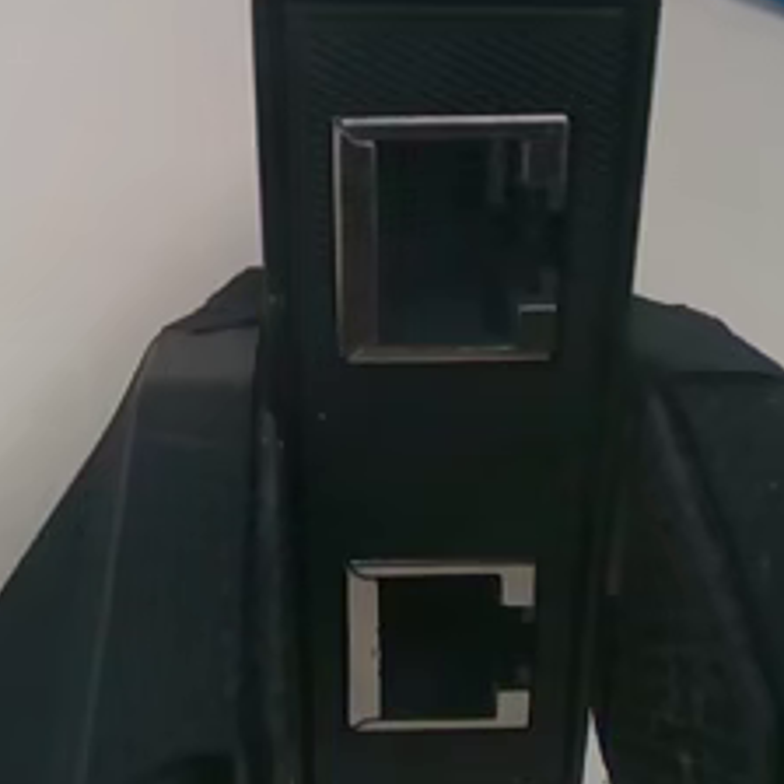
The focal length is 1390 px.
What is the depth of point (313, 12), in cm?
7.2
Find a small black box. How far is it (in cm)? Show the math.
Location: (456, 1)
Opposite edges: (271, 290), (628, 290)
Size in the image = 628 - 271 = 357 px
Physical size ≈ 2.0 cm
Depth = focal length · physical size / size in the image = 1390 · 2.0 / 357 = 7.8 cm
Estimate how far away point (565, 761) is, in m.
0.09
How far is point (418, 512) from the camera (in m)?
0.08
